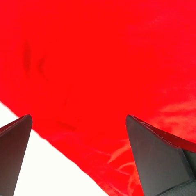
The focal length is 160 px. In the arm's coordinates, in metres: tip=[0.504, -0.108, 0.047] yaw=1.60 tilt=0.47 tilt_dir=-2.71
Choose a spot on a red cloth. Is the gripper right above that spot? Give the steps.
Red cloth: at (111, 60)
Going straight down, the gripper lands at: (84, 102)
Error right in the image ≈ 0.026 m
Error up in the image ≈ 0.047 m
Image right, in the arm's axes = (cos(yaw), sin(yaw)) = (cos(1.60), sin(1.60)) = (-0.029, 1.000)
Image up, in the arm's axes = (-sin(yaw), cos(yaw)) = (-1.000, -0.029)
Move = error right × image right + error up × image up = 0.026 × (-0.029, 1.000) + 0.047 × (-1.000, -0.029) = (-0.048, 0.025) m
New position = tip + move = (0.504, -0.108) + (-0.048, 0.025) = (0.456, -0.083) m
Length of the move = √((-0.048)² + 0.025²) = 0.054 m
Lined up (within 0.02 m)? 0.054 ≥ 0.02, so no
